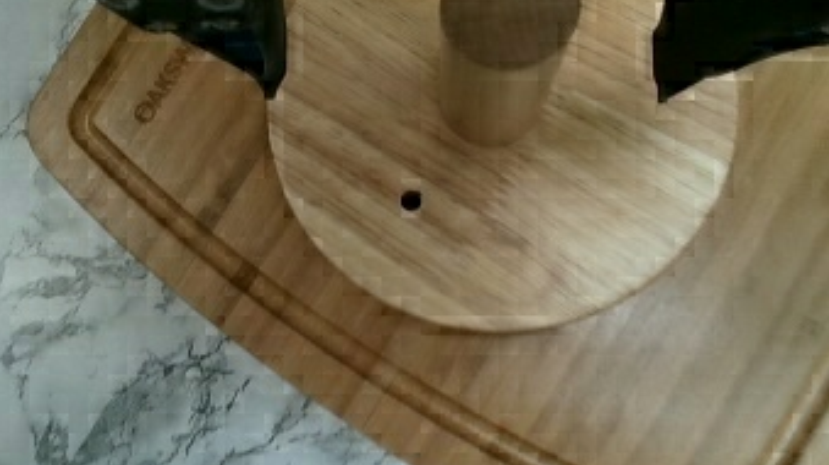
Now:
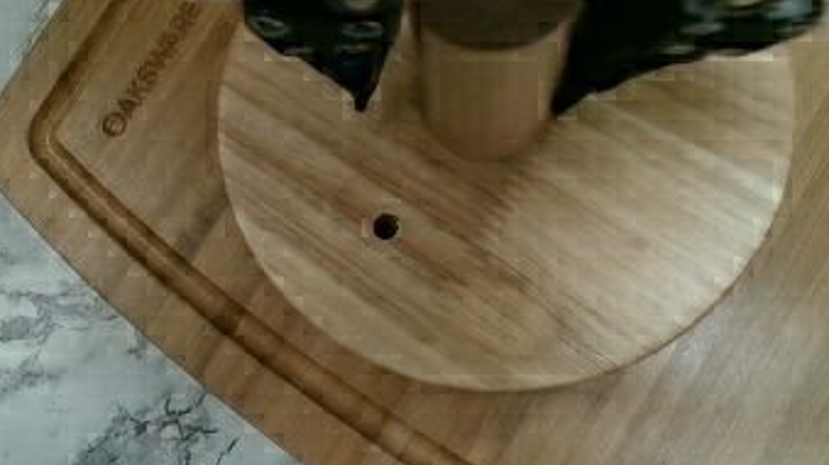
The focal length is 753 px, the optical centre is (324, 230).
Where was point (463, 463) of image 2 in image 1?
[437, 394]
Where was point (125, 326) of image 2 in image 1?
[154, 284]
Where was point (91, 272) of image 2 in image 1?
[128, 239]
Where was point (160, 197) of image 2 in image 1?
[184, 176]
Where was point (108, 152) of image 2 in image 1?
[139, 137]
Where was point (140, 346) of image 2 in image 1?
[167, 301]
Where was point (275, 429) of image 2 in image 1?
[285, 368]
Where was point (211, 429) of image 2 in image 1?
[228, 370]
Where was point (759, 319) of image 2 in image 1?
[676, 279]
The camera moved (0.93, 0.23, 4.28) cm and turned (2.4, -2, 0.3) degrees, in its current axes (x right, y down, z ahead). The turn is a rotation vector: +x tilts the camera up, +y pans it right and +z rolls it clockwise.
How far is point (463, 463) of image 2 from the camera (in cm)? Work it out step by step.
In image 1: (437, 394)
Lens distortion: small
With the camera's turn undone = (437, 394) rotated by (-2.4, 2, -0.3) degrees = (466, 428)
Disparity in y = 428 - 463 = -35 px
Pixels from centre = 428 - 230 = 198 px
Depth = (focal length * move down - pixels from centre * move ahead) / disparity = (753 * 0.23 - 198 * 4.28) / (-35) = (173.19 - 847.44) / (-35) = -674.25 / (-35) = 19.3 cm
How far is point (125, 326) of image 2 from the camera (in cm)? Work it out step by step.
In image 1: (154, 284)
Lens distortion: small
With the camera's turn undone = (154, 284) rotated by (-2.4, 2, -0.3) degrees = (181, 316)
Disparity in x = 181 - 125 = 56 px
Pixels from centre = 181 - 324 = -143 px
Depth = (focal length * move right - pixels from centre * move ahead) / disparity = (753 * 0.93 - (-143) * 4.28) / 56 = (700.29 - (-612.04)) / 56 = 1312.33 / 56 = 23.4 cm
